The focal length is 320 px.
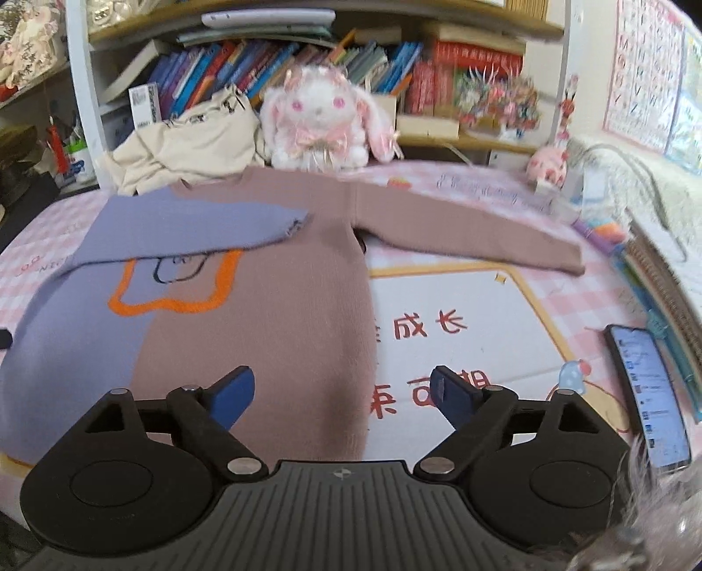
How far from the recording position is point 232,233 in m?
0.346

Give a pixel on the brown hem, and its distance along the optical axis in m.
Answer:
(307, 417), 0.195 m

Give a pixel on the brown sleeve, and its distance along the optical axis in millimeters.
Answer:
(474, 237), 352 millimeters

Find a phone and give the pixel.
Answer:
(650, 391)

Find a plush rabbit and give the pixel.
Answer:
(325, 119)

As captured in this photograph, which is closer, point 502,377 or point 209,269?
point 502,377

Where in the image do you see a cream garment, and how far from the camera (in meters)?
[193,145], 0.490 meters

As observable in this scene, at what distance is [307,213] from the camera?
0.368 meters

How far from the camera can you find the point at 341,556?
3.6cm

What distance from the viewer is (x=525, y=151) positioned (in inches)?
22.24

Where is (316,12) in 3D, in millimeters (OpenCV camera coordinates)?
(-35, -435, 369)

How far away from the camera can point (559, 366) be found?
0.225 meters

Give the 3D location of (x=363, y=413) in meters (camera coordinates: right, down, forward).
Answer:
(0.015, 0.075, 0.195)

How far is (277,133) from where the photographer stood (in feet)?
1.551

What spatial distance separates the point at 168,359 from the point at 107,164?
476mm

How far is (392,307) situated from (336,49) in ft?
1.690

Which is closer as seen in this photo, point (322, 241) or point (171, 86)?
point (322, 241)

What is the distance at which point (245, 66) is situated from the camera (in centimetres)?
49.2

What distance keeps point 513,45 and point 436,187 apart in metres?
0.410

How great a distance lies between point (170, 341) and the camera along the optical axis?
237mm

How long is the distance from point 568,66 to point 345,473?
734 millimetres

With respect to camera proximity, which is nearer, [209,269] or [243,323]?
[243,323]
